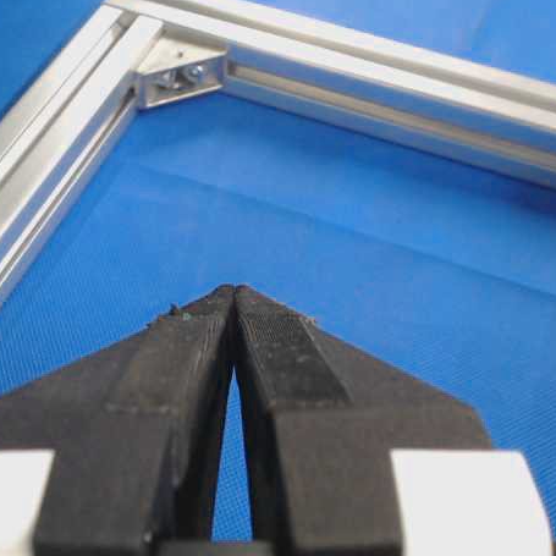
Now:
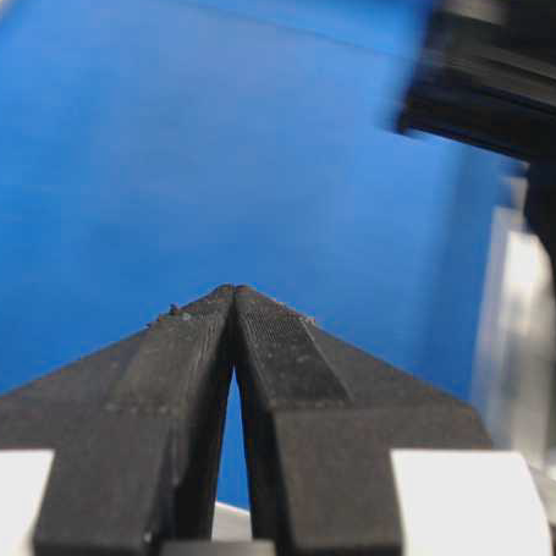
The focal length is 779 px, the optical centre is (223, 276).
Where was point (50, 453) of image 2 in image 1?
on the gripper
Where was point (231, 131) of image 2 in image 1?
hidden
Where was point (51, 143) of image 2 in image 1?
hidden
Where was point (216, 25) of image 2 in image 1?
[334, 243]
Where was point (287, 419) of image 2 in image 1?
on the gripper
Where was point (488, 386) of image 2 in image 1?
out of view
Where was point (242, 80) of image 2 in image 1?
[368, 331]
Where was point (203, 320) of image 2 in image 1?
on the gripper
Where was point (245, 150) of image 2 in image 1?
hidden
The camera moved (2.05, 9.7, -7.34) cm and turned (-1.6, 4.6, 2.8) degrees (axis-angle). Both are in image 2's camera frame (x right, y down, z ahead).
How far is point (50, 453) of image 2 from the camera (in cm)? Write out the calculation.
In image 1: it moves with the camera, so can't triangulate
Estimated depth ~ 6.9 cm
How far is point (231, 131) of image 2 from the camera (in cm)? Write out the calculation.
In image 1: hidden, so can't triangulate
Estimated depth ~ 32.6 cm
